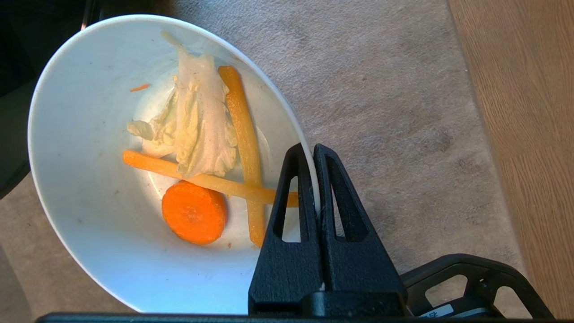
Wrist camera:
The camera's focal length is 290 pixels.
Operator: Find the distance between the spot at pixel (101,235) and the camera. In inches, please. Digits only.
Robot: 5.2
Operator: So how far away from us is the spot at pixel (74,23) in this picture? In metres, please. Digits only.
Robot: 0.321
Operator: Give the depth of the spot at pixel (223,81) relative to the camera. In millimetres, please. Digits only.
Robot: 127
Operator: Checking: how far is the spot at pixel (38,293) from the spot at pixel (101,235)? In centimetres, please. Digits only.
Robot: 119.2
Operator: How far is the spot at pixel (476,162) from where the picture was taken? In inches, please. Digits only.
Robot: 27.9
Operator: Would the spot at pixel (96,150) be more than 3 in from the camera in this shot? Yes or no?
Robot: Yes.
